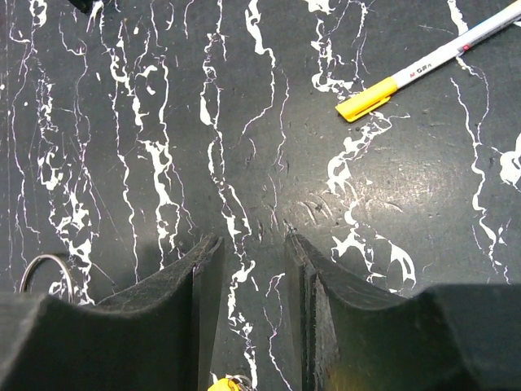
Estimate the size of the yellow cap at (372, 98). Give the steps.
True size ≈ 4.1 cm
Endpoints: (342, 115), (396, 85)
Size in the image = √((396 − 342)² + (115 − 85)²) = 62 px
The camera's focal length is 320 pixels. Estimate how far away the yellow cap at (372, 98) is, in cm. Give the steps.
Distance from the camera = focal length × true size ÷ size in the image = 320 × 4.1 ÷ 62 = 21.2 cm
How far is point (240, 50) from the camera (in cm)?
27.1
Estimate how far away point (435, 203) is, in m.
0.210
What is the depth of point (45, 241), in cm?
31.8
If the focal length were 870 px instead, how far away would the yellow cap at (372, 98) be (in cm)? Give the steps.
Distance from the camera = focal length × true size ÷ size in the image = 870 × 4.1 ÷ 62 = 57.5 cm
